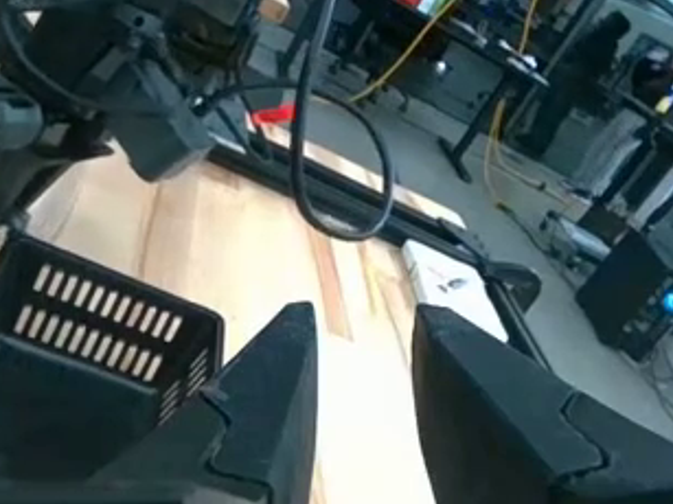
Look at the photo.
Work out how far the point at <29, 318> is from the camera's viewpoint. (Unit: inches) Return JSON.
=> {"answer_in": 13.5}
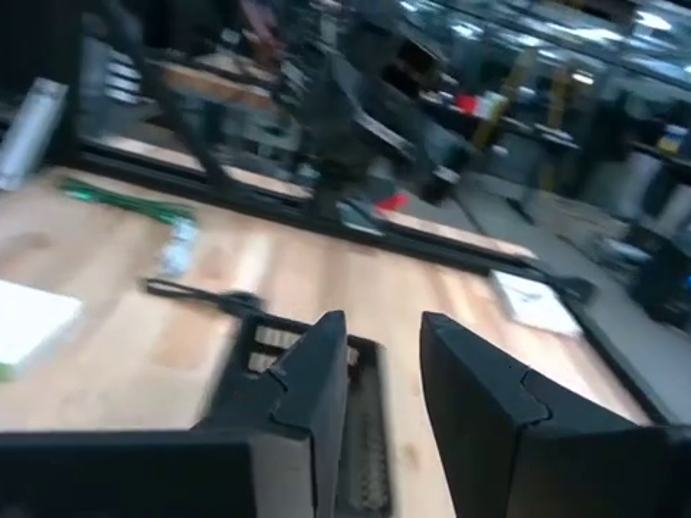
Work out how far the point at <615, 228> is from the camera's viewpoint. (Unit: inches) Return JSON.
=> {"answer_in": 152.1}
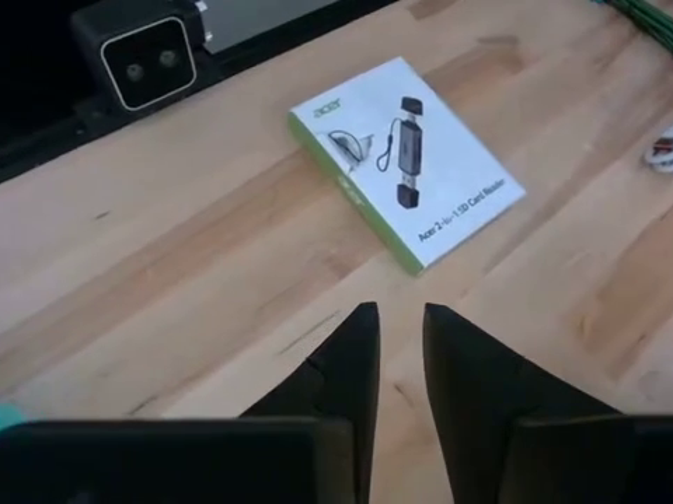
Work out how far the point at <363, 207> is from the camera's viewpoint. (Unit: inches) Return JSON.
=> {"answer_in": 9.6}
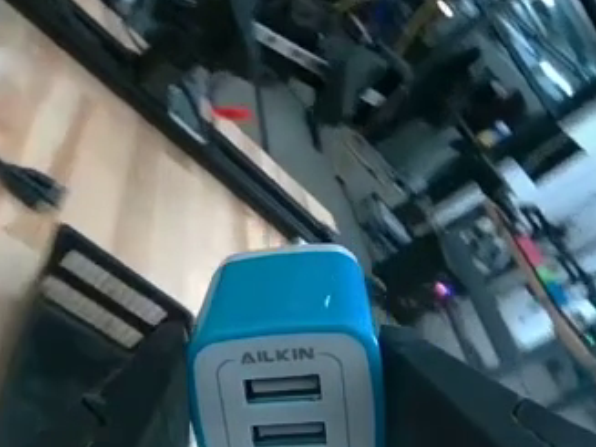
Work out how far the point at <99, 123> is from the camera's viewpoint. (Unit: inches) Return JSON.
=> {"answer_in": 21.8}
